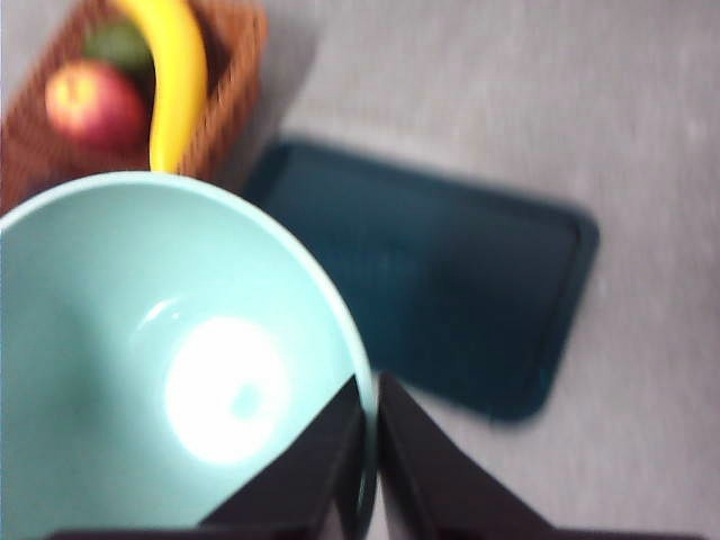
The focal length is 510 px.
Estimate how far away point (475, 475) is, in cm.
7.7
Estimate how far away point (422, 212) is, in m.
0.380
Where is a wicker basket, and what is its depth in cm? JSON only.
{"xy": [41, 160], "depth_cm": 44.0}
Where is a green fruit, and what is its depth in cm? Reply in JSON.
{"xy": [118, 44], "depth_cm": 41.6}
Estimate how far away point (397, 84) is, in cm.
42.3
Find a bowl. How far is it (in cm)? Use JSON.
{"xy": [178, 338], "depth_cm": 16.7}
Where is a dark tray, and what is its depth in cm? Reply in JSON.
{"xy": [458, 278], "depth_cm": 35.9}
